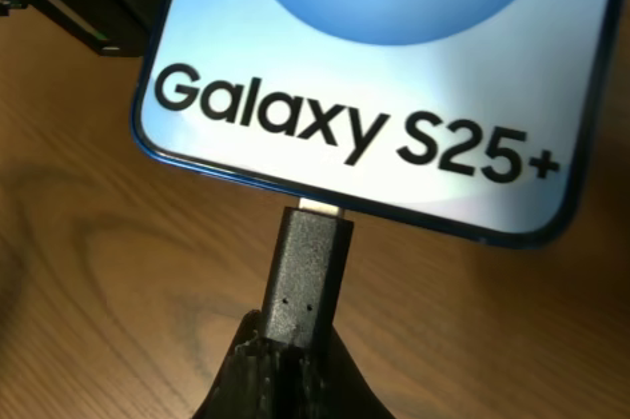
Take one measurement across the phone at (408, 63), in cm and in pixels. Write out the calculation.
Physical span ≈ 7.2 cm
Edge pixels: (164, 9), (599, 105)
Span in pixels = √((599 - 164)² + (105 - 9)²) = 445 px
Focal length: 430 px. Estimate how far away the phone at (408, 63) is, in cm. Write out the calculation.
Depth = focal length × physical span / span in pixels = 430 × 7.2 / 445 = 7.0 cm
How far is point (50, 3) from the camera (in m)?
0.095
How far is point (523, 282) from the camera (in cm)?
24.0
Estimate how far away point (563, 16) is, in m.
0.067
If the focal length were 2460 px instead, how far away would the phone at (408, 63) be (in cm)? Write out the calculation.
Depth = focal length × physical span / span in pixels = 2460 × 7.2 / 445 = 39.8 cm
